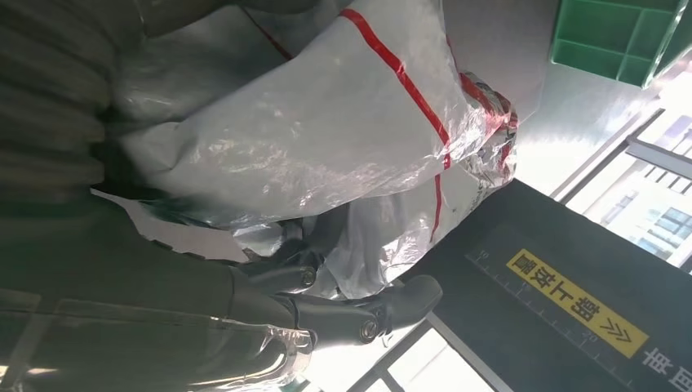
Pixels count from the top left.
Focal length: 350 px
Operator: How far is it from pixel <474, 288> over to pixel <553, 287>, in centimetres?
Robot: 5.5 cm.
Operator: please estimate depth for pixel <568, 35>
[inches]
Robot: 15.6 in.
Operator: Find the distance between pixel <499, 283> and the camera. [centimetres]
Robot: 26.9 cm.
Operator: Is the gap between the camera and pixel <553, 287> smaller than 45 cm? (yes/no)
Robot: Yes.
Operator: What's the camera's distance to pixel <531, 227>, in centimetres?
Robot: 28.8 cm.
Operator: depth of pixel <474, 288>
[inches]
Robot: 10.7 in.
